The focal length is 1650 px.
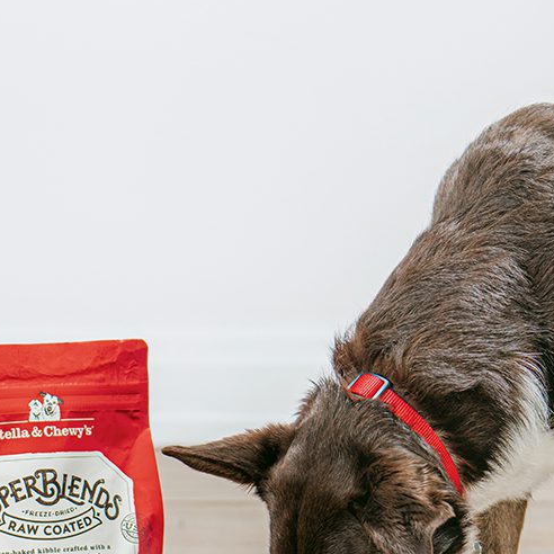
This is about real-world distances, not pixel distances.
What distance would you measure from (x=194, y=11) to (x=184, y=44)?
119mm

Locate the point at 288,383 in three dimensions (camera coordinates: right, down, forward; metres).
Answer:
(0.04, 0.38, 5.88)

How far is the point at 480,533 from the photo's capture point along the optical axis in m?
2.75

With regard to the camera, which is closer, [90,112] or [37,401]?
[37,401]

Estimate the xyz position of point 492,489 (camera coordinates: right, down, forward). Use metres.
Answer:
(0.33, 0.32, 2.49)

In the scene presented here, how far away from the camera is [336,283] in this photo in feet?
19.4

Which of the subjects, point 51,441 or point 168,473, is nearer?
point 51,441

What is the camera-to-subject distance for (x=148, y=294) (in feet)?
19.4

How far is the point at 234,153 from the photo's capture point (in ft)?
19.5

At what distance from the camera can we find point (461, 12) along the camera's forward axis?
587 cm

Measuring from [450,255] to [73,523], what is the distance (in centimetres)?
73

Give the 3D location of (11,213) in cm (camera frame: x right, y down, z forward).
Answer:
(-94, -22, 597)

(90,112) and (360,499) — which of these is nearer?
(360,499)

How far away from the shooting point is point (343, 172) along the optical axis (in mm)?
5935

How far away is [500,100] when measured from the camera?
19.2ft

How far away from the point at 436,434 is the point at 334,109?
11.9 ft

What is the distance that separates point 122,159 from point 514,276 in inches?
141

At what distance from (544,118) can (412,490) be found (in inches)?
31.7

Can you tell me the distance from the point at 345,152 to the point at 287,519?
3703 mm

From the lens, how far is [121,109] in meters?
5.96

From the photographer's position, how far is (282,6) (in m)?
5.92
